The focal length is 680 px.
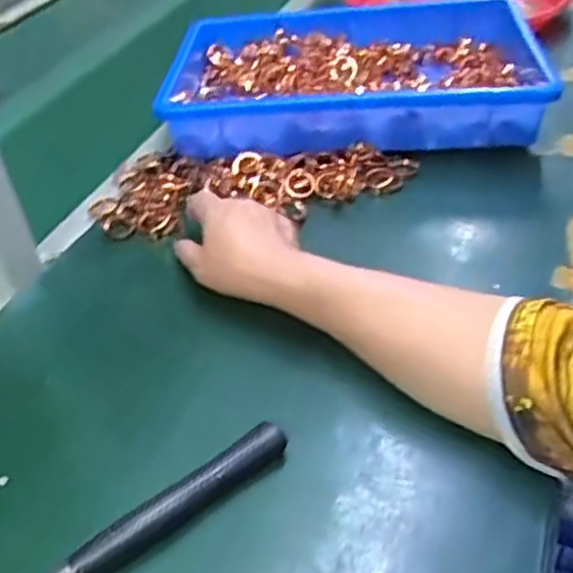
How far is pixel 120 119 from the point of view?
1.139 m

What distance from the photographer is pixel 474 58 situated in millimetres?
763

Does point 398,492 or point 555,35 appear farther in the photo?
point 555,35

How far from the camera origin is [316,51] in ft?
2.478

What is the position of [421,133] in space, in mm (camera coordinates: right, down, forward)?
(126, -144, 643)

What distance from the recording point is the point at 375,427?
1.361ft

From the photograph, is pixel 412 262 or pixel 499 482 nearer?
pixel 499 482

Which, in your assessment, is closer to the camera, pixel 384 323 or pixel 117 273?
pixel 384 323

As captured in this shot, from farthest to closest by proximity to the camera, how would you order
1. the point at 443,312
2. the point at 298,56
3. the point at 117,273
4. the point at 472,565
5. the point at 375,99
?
the point at 298,56 → the point at 375,99 → the point at 117,273 → the point at 443,312 → the point at 472,565

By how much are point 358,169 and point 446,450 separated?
28.3 centimetres

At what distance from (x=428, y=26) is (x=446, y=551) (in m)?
0.640

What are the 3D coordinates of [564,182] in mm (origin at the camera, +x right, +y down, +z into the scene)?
(259, -97, 640)

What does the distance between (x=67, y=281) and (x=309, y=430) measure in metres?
0.238

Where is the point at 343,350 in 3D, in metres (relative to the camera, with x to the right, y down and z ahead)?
(0.038, 0.042, 0.450)

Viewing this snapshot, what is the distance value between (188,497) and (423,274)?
1.135 ft

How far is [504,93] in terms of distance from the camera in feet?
1.975

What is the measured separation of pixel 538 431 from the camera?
0.368 metres

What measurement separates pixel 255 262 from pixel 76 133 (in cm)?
82.2

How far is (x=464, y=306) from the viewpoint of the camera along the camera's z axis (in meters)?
0.405

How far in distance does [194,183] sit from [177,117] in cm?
6.5

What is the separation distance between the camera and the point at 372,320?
0.424 meters

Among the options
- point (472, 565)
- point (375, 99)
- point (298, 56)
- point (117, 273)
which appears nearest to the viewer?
point (472, 565)

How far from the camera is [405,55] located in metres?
0.754
